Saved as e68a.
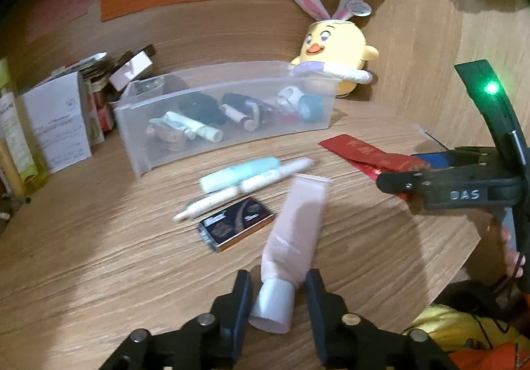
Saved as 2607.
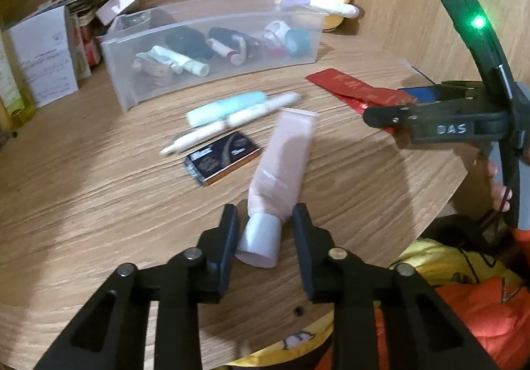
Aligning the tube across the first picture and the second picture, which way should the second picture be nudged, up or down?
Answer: down
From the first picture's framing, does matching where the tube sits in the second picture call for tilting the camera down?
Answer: yes
